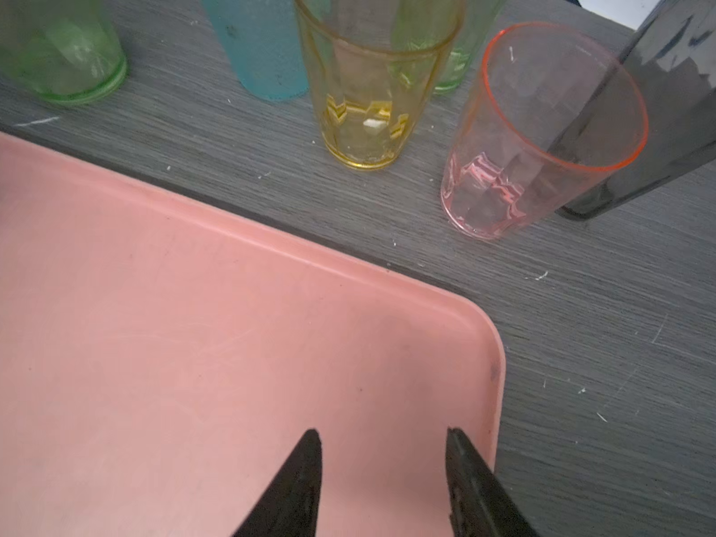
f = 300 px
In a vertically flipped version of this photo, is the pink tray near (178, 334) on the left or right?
left

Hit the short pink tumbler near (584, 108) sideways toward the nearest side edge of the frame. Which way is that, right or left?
right

